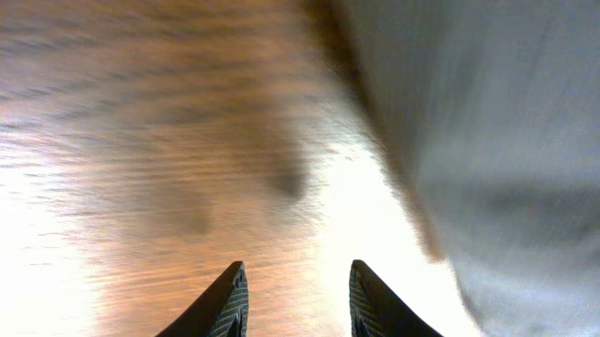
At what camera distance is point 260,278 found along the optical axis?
123 millimetres

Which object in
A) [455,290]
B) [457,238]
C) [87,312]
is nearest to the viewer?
[87,312]

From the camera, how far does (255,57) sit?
77mm

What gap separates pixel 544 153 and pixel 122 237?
160 mm

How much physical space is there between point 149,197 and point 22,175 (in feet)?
0.102

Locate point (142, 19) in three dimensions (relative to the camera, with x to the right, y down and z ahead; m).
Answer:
(-0.035, -0.033, 0.067)

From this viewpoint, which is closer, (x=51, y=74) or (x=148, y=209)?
(x=51, y=74)

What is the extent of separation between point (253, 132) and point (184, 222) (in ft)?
0.129

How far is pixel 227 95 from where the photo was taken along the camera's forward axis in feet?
0.264

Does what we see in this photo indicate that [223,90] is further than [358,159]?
No

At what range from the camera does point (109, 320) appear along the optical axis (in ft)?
0.385

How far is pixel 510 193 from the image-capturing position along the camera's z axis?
0.130 meters

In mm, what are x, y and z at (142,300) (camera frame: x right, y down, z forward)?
(-61, 50, 115)

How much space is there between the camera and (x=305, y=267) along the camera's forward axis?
12.6cm

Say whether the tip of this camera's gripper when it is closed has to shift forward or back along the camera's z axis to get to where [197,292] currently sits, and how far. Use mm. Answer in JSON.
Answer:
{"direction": "forward", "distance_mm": 24}

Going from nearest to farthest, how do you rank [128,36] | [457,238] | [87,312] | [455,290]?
[128,36] → [87,312] → [457,238] → [455,290]

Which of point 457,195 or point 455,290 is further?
point 455,290

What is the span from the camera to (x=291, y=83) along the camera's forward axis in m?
0.083

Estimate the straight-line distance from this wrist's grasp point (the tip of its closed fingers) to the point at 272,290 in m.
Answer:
0.040

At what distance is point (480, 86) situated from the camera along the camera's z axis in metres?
0.098

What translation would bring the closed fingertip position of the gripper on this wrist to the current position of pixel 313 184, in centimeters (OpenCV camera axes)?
(0.5, -2.8, 0.8)

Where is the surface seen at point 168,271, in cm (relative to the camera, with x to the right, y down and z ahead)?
(-4.8, 3.7, 11.0)

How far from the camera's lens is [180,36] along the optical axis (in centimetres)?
7.0

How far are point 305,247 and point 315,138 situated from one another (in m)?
0.048

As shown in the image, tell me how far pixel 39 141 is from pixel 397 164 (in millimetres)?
105

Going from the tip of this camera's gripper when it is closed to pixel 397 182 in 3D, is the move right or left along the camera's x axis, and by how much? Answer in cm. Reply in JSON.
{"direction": "right", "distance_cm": 3.6}

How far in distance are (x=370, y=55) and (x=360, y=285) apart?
0.062 meters
